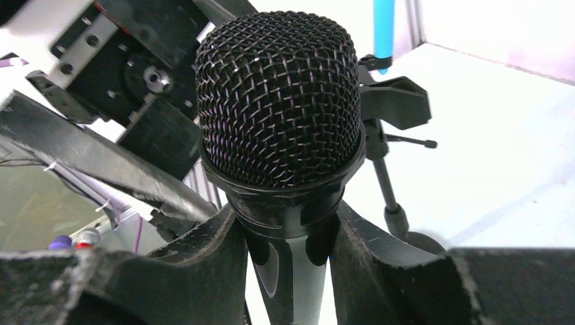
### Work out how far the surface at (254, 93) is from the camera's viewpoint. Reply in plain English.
The surface at (254, 93) sits about 64 millimeters away.

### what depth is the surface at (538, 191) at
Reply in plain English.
Estimated at 423 millimeters.

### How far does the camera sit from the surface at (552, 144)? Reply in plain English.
Maybe 465 millimeters.

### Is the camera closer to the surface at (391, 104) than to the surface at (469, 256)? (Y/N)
N.

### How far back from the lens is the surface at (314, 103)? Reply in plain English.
The depth is 67 millimeters.

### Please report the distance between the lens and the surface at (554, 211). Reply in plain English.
397 millimeters or so.

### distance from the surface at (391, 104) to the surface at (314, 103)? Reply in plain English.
roughly 156 millimeters

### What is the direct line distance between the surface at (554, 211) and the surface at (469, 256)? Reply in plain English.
Somewhere around 502 millimeters.

